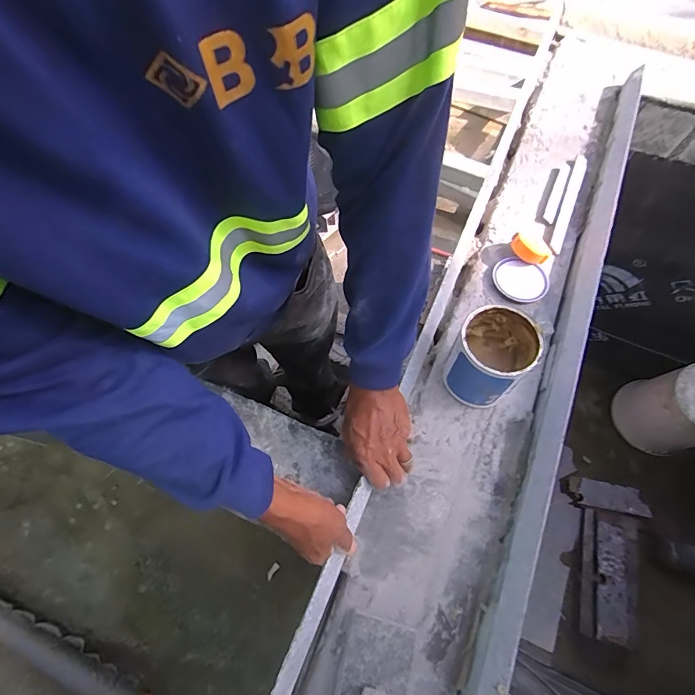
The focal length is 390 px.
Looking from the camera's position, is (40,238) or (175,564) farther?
(175,564)

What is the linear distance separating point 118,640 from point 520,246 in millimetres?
1713

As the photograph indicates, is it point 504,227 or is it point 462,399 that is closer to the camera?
point 462,399

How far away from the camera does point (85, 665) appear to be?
4.154ft

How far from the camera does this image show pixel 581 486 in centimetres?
156.0

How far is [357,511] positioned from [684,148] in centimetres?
114.2

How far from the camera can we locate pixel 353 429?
0.482 metres

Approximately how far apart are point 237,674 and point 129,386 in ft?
4.878

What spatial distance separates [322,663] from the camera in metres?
0.453

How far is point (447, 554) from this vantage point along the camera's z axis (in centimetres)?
50.1

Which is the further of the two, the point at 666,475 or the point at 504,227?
the point at 666,475

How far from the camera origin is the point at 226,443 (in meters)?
0.356

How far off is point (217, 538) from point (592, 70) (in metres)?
1.869

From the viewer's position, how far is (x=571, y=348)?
0.578m

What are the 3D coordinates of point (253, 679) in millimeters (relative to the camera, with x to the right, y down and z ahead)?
(-312, 1099, 1296)

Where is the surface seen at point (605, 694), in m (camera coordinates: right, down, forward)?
(0.851, 1.144, 1.292)

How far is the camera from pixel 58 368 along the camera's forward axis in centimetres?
26.3

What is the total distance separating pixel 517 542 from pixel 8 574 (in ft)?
6.041

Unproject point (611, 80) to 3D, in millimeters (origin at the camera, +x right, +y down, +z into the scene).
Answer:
(612, -620, 910)

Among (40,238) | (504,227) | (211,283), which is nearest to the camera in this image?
(40,238)

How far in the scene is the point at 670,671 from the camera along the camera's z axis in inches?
55.28

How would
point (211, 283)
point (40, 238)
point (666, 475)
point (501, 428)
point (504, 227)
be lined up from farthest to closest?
point (666, 475)
point (504, 227)
point (501, 428)
point (211, 283)
point (40, 238)

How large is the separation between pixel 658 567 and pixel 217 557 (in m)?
1.741
